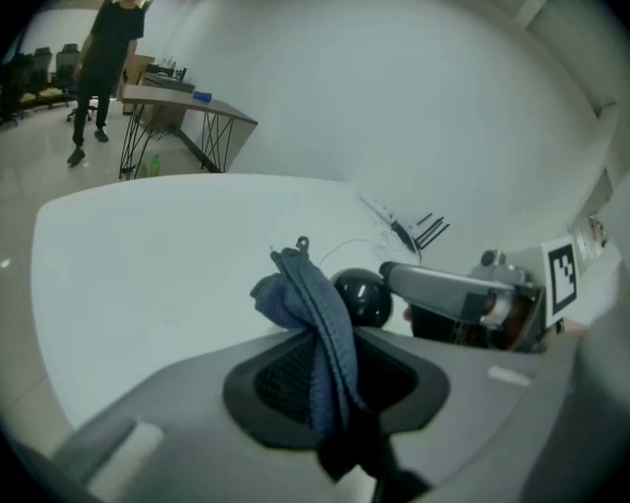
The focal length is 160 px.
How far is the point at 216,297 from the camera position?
0.157m

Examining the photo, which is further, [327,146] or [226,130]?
[226,130]

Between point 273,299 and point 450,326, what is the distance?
0.505ft

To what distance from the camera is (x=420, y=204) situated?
83.5 cm

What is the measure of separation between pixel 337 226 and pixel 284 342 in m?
0.386

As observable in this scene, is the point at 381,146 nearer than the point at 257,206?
No

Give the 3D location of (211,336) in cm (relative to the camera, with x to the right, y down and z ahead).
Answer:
(-9.7, 7.9, 12.9)

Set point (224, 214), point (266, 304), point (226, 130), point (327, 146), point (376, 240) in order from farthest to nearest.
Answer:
point (226, 130), point (327, 146), point (376, 240), point (224, 214), point (266, 304)

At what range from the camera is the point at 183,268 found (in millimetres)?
155

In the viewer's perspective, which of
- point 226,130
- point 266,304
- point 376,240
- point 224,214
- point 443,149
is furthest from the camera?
point 226,130

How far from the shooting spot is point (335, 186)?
2.419 feet

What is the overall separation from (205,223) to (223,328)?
0.151 m

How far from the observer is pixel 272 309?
10.7 centimetres

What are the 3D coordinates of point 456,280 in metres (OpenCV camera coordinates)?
(0.098, 0.021, 0.090)

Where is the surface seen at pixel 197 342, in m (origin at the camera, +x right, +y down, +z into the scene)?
(-0.106, 0.082, 0.119)

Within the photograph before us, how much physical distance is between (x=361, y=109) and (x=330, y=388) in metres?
1.203

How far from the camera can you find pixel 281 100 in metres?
0.940

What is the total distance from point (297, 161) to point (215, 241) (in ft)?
3.539

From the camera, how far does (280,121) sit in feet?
3.312

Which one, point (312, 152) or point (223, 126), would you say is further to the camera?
point (223, 126)

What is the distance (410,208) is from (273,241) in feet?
3.009

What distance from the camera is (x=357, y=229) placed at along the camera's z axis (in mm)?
505

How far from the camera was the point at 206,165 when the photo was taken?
144.7 cm
